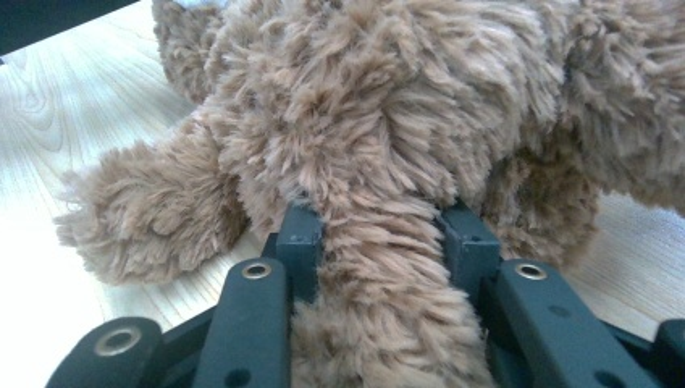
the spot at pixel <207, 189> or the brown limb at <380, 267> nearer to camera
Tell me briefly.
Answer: Going with the brown limb at <380, 267>.
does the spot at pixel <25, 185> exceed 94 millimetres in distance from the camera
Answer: yes
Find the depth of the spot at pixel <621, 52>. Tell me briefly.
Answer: Somewhere near 76 millimetres.
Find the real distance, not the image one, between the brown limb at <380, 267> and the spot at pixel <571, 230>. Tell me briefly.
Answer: About 65 millimetres apart.
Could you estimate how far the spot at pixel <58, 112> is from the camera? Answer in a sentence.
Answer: It's roughly 279 millimetres from the lens.
